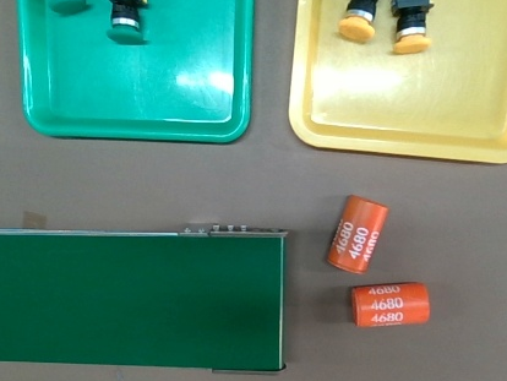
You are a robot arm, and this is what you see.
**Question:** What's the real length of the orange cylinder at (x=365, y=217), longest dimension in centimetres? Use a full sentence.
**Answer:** Judging from the image, the orange cylinder at (x=365, y=217) is about 8.2 cm long.

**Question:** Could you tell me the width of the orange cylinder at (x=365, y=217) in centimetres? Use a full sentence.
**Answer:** The breadth of the orange cylinder at (x=365, y=217) is about 4.5 cm.

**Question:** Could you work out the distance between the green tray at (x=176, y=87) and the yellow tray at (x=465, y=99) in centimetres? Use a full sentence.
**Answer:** The distance of the green tray at (x=176, y=87) from the yellow tray at (x=465, y=99) is about 32.1 cm.

